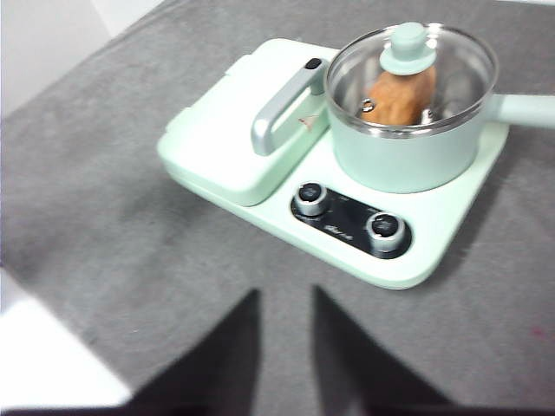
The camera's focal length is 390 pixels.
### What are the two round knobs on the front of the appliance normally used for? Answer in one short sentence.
They are normally turned to control the appliance, such as setting its heat.

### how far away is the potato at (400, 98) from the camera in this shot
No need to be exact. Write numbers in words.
three hundred seventy-two millimetres

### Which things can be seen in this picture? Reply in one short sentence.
There is a pale green cooking appliance with two knobs and a silver handle, and a lidded pot with an orange-brown item inside, all on a grey surface.

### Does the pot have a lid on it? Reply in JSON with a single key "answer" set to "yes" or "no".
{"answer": "yes"}

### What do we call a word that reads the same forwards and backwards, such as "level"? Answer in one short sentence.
It is called a palindrome.

